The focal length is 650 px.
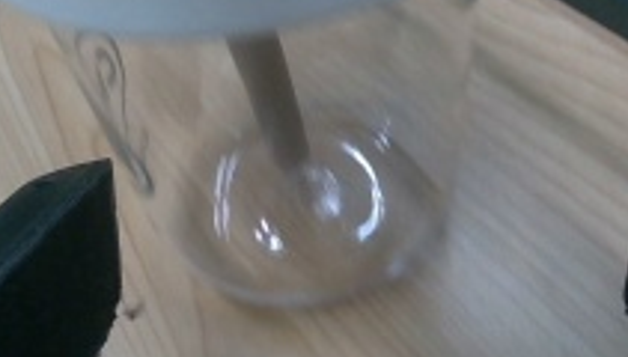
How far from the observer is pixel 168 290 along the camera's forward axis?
5.90 inches

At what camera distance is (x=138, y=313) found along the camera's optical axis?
0.147 m

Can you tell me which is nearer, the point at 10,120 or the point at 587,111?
the point at 587,111

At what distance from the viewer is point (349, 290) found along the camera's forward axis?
0.144 metres

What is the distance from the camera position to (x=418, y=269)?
0.147 metres

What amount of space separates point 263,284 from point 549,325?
0.061m

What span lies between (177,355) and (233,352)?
1.2 cm

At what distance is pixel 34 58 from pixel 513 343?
0.549 feet

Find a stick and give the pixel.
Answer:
(272, 99)

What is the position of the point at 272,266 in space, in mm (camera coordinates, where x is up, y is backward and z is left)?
(-19, -140, 9)

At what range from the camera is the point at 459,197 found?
157 millimetres

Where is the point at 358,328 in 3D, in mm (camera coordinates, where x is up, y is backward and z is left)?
(-32, -140, -10)

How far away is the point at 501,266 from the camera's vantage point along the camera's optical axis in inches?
5.71

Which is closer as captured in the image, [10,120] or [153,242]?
[153,242]

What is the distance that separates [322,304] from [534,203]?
2.21 inches

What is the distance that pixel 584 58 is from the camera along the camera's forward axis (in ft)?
0.598

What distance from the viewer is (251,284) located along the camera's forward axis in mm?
142
